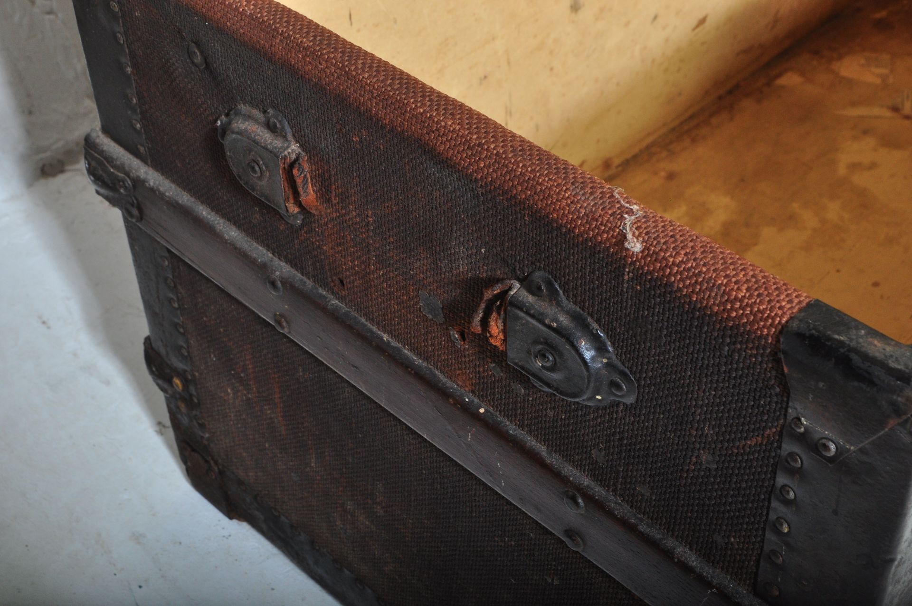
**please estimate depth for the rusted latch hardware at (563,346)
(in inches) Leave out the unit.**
24.7

